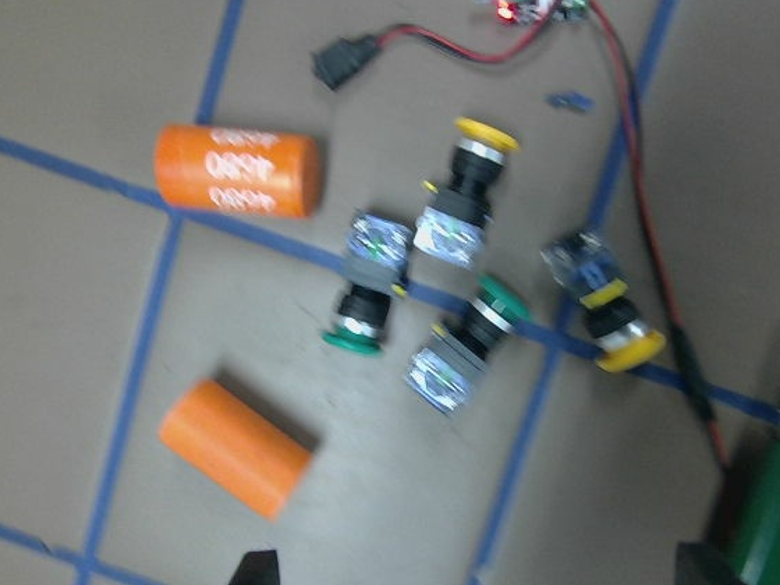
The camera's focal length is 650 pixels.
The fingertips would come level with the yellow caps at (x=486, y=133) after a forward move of 22 cm.
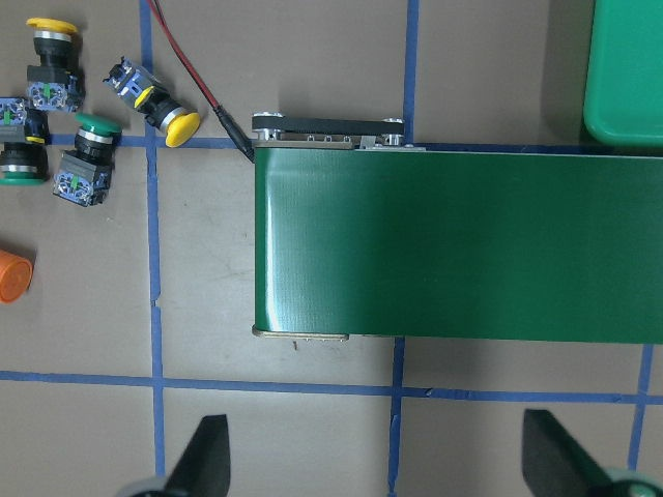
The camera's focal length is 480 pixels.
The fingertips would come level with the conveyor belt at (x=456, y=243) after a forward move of 22 cm.
